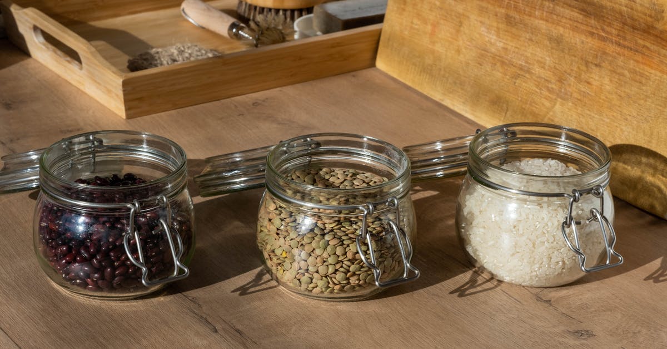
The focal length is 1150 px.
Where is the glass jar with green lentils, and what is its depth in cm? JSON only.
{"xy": [337, 216], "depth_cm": 72.2}
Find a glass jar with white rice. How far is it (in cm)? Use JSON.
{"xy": [537, 205], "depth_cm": 74.6}
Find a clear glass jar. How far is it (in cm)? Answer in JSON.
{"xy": [113, 214], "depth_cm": 71.9}
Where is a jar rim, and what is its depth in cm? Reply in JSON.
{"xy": [127, 132], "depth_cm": 78.9}
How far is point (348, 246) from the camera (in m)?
0.718
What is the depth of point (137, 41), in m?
1.134
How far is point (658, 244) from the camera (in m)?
0.834
